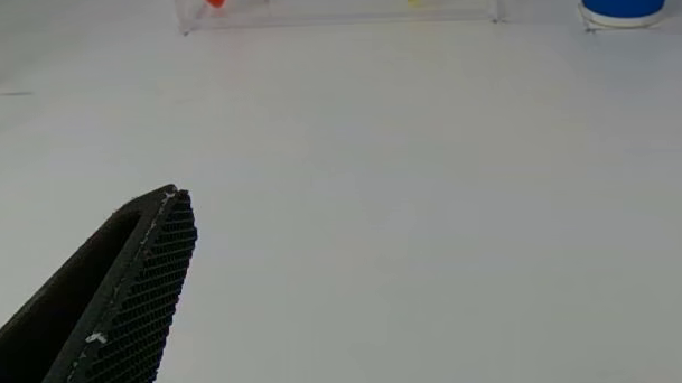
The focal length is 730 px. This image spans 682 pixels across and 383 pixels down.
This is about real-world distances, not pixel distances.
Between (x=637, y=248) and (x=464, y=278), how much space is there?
0.266ft

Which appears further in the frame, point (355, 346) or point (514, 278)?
point (514, 278)

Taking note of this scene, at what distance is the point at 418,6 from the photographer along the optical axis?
548mm

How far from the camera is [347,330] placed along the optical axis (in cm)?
29.6

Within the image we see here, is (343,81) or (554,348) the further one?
(343,81)

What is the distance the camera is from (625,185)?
1.175 feet

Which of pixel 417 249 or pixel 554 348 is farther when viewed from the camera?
pixel 417 249

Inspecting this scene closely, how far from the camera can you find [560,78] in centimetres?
45.6

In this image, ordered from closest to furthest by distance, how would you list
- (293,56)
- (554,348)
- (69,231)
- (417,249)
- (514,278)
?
1. (554,348)
2. (514,278)
3. (417,249)
4. (69,231)
5. (293,56)

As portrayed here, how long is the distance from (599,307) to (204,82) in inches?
11.98

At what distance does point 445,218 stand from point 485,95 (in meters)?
0.13

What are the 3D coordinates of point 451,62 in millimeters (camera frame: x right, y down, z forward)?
(75, -86, 487)

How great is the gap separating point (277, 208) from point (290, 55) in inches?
7.05

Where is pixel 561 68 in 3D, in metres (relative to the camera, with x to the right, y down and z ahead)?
(0.144, -0.080, 0.468)

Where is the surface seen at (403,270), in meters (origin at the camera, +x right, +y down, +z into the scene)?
(0.028, 0.035, 0.322)

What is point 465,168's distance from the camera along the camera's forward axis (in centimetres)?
38.3

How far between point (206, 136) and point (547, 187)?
198mm

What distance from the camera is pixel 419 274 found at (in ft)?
1.04

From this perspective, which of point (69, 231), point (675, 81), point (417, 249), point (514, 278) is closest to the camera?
point (514, 278)

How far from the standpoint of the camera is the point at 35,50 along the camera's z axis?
0.56 meters

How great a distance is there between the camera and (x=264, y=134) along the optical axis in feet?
1.41

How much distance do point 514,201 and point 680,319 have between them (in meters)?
0.10

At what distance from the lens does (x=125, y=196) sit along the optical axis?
1.279 ft
